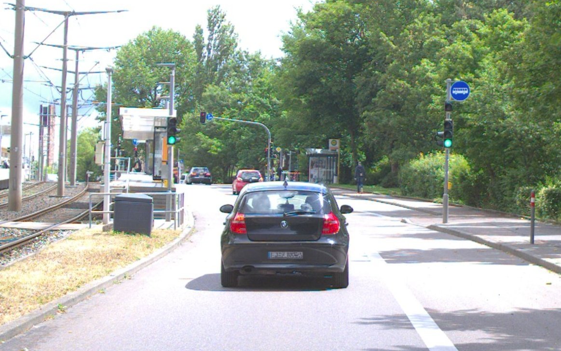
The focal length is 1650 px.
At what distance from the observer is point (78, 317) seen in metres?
17.4

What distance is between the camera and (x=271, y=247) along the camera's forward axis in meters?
20.8

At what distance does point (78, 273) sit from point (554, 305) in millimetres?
6441

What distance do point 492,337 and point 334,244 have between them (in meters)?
5.32

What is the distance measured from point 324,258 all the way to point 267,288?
1.39m

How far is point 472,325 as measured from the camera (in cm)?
1700

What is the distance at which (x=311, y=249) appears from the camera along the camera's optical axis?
68.2ft

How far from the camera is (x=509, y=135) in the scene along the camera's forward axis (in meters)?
57.9

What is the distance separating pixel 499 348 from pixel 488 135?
44.0 m

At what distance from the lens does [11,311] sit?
16.7 m

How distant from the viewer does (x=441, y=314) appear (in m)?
18.3

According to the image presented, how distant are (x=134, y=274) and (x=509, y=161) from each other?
136ft

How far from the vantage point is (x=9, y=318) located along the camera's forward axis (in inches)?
623

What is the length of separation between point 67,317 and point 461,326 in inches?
160

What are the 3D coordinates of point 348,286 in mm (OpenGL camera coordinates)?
(868, -1418, -21270)

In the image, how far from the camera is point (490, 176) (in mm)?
68565

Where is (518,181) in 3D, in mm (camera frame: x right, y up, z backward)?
(8236, -202, -56974)

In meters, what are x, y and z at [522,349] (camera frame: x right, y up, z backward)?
(2.16, -1.54, -14.69)
